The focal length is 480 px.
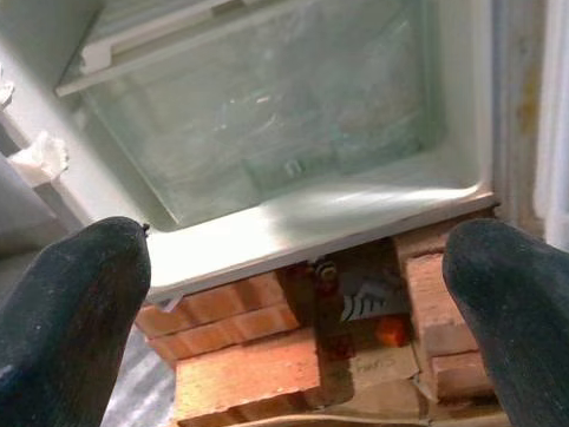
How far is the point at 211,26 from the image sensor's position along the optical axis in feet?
1.51

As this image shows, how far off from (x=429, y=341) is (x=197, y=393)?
33.4 cm

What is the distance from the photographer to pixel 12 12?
0.44 meters

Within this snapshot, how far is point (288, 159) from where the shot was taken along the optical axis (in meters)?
0.59

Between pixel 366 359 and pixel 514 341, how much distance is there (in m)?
0.65

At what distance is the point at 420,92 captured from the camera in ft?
1.78

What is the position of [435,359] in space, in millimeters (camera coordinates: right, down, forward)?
(166, 162, 535)

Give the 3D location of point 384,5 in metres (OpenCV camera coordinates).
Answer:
(0.096, -0.201, 0.465)

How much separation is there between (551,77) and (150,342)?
57.9 cm

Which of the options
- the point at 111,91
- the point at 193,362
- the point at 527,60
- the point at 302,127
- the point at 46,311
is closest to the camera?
the point at 46,311

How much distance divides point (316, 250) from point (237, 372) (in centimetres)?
23.3

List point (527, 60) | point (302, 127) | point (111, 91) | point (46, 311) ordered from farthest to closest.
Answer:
point (302, 127)
point (111, 91)
point (527, 60)
point (46, 311)

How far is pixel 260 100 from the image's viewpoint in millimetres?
526

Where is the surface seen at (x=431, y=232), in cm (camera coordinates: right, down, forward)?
(17.1, 2.3, 56.5)

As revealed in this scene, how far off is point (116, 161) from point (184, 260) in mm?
145

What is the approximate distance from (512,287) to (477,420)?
56.5cm

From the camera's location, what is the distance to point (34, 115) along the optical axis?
1.441ft

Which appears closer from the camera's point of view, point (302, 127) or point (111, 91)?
point (111, 91)

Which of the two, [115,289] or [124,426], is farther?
[124,426]

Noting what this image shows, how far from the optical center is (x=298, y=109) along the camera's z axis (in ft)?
1.77

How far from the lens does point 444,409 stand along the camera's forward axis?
590 millimetres

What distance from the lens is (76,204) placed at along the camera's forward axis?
476 mm

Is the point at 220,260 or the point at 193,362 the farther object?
the point at 193,362
